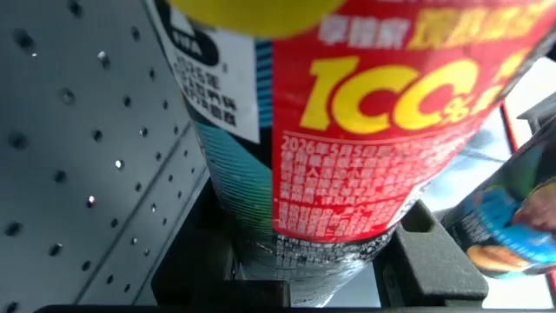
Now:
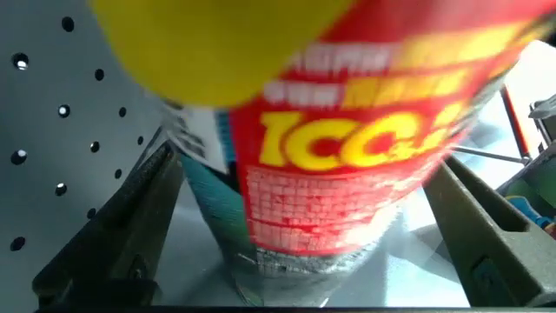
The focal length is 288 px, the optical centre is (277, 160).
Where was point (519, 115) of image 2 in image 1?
[512, 121]
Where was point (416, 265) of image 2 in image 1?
hidden
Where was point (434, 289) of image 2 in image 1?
hidden
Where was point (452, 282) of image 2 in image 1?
hidden
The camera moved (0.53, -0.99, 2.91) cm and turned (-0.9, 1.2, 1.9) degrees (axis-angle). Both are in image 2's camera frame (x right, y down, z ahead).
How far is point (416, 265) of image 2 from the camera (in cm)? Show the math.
In image 1: hidden, so can't triangulate
Depth: about 20.0 cm
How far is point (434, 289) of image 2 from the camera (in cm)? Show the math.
In image 1: hidden, so can't triangulate
Depth: about 19.1 cm
